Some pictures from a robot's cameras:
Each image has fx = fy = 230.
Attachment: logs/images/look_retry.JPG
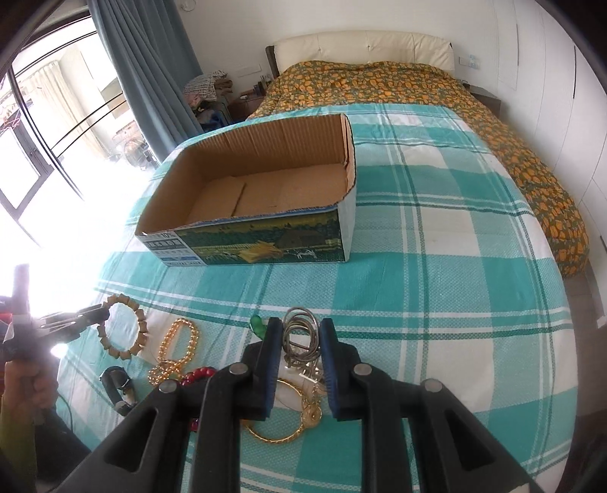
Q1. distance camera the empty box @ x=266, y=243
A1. Approx. 9.5 inches.

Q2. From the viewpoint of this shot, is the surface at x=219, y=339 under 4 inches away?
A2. No.

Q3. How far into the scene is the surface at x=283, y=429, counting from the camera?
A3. Approx. 6.8 inches.

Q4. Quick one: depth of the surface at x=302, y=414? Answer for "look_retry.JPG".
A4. Approx. 6.9 inches.

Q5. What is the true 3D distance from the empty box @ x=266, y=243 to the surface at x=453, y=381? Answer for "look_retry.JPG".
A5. Approx. 9.2 inches.

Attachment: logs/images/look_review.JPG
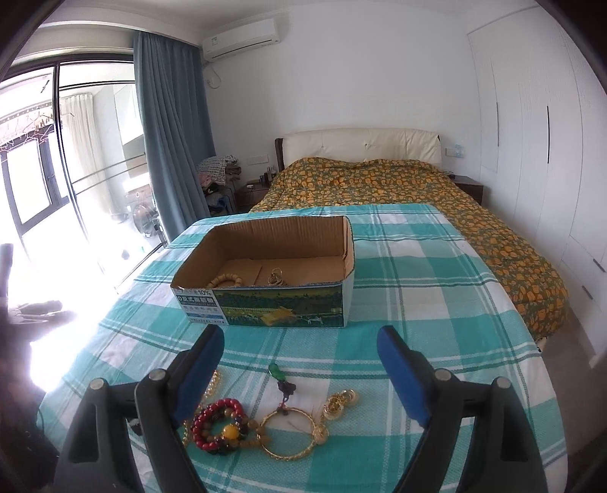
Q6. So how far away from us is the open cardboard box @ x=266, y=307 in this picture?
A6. Approx. 12.7 inches.

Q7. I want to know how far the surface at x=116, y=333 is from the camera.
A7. Approx. 14.0 inches.

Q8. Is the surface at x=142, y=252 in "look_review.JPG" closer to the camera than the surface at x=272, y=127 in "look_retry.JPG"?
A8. No.

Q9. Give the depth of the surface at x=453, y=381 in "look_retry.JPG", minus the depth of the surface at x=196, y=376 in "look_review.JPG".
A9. 3.1 inches.

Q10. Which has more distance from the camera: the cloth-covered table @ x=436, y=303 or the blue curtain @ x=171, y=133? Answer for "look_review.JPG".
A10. The blue curtain.

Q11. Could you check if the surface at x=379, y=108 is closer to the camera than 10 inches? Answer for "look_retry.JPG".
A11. No.

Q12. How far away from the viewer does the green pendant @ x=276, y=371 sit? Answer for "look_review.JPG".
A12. Approx. 10.8 inches.

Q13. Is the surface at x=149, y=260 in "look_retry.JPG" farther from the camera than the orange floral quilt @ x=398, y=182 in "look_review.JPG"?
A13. No.

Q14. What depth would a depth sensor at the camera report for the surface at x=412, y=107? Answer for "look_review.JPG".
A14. Approx. 71.4 inches.

